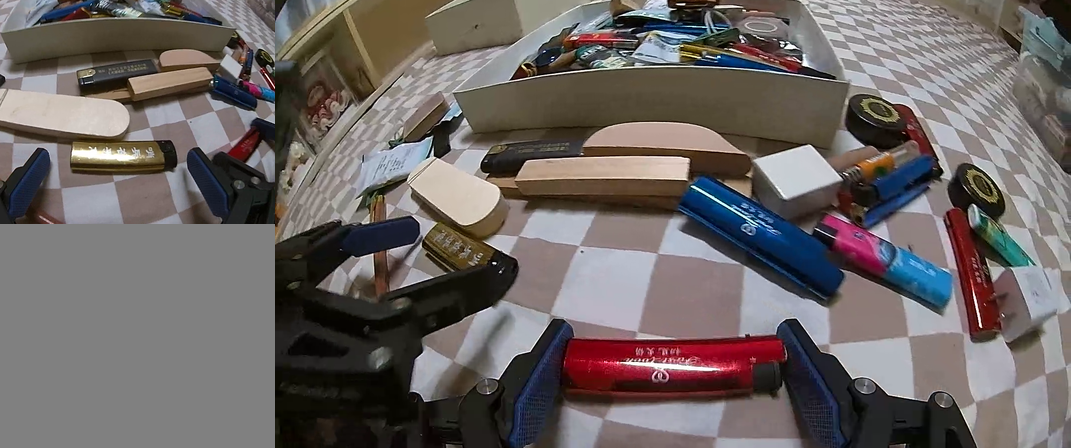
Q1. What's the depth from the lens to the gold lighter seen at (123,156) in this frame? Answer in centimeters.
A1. 11.4

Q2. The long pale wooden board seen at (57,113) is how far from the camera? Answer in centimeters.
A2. 11.7

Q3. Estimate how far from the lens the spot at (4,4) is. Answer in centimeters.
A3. 22.3

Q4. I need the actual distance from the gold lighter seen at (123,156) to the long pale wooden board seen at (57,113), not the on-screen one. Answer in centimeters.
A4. 6.1

